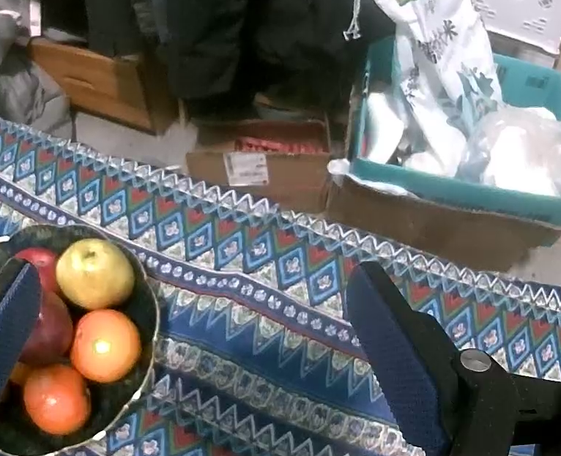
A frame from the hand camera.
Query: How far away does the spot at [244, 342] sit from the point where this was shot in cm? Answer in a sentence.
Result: I'd estimate 39.1 cm.
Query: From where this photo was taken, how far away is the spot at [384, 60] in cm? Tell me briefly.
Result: Roughly 63.5 cm from the viewpoint.
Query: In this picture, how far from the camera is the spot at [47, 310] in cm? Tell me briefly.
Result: Roughly 32.4 cm.
